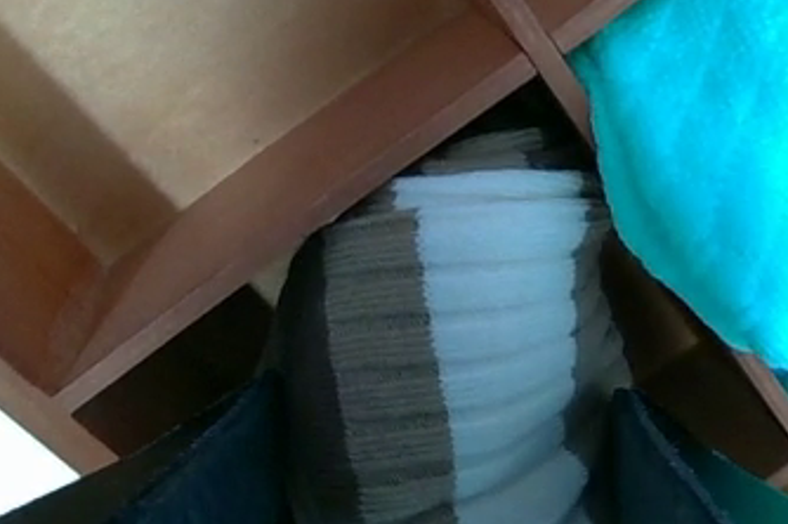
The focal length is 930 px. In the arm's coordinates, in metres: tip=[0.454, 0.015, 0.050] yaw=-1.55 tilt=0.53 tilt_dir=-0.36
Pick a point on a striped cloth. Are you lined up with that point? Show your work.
Striped cloth: pixel (451, 364)
Going straight down, the gripper lands at: (446, 403)
Gap right in the image ≈ -0.003 m
Gap up in the image ≈ 0.017 m
Image right, in the arm's axes = (cos(yaw), sin(yaw)) = (cos(-1.55), sin(-1.55)) = (0.021, -1.000)
Image up, in the arm's axes = (-sin(yaw), cos(yaw)) = (1.000, 0.021)
Move = gap right × image right + gap up × image up = -0.003 × (0.021, -1.000) + 0.017 × (1.000, 0.021) = (0.017, 0.003) m
Target = tip + move = (0.454, 0.015) + (0.017, 0.003) = (0.471, 0.018) m
Distance to move = √(0.017² + 0.003²) = 0.017 m
Lined up (within 0.02 m)? 0.017 < 0.02, so yes
